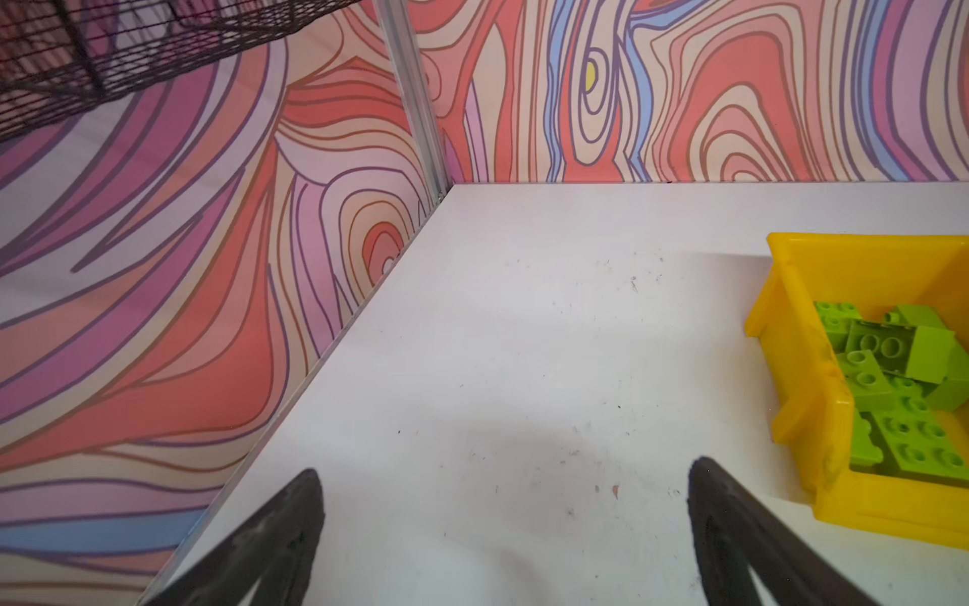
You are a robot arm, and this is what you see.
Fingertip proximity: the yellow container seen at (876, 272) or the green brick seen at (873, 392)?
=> It's the green brick.
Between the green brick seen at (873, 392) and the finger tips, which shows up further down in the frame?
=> In the frame, the finger tips appear further down.
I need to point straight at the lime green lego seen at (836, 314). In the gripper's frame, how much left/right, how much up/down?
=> It's 28.2 centimetres right and 4.6 centimetres down in the gripper's frame.
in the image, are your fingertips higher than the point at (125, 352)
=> No.
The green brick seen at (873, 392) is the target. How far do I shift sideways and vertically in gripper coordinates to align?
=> To center the green brick seen at (873, 392) on the tool axis, the gripper moves 24.4 centimetres right and 5.8 centimetres down.
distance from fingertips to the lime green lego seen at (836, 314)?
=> Roughly 33.3 centimetres.
